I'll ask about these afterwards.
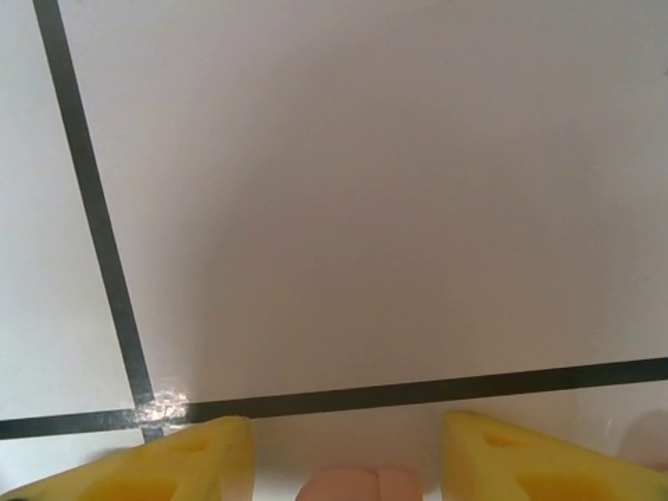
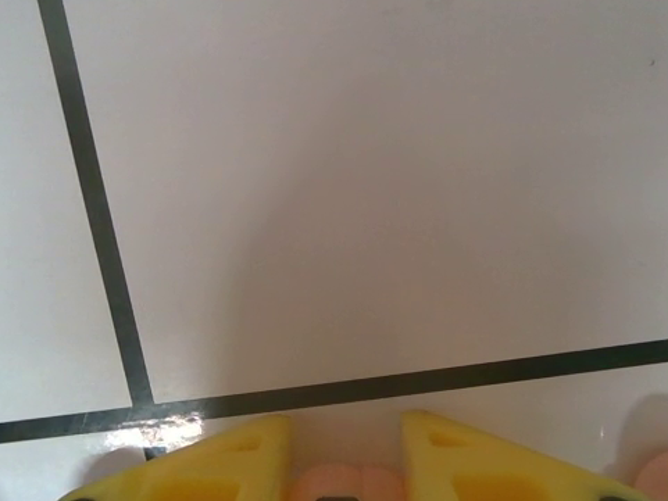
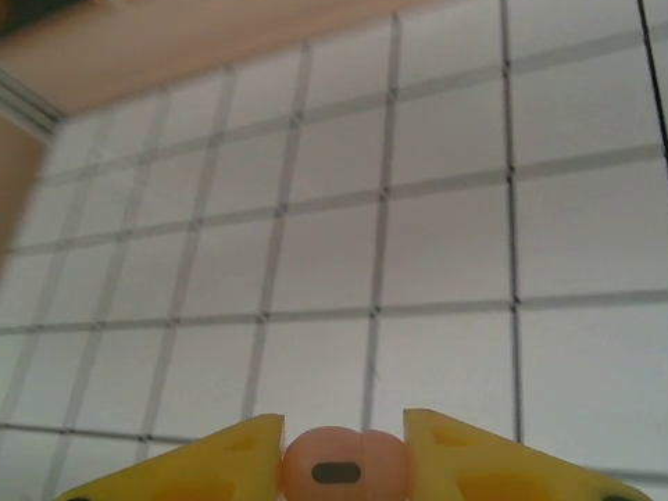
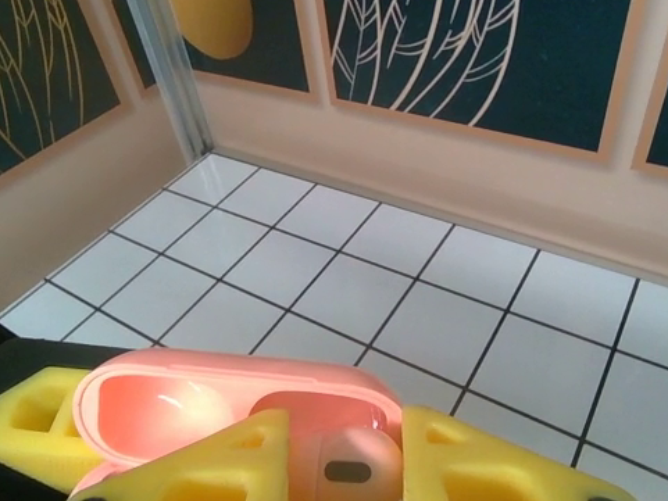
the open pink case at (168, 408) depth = 10.2cm
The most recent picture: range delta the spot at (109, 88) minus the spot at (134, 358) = 64.2cm
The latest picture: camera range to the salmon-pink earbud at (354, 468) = 8.5cm
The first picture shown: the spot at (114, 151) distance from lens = 8.7cm
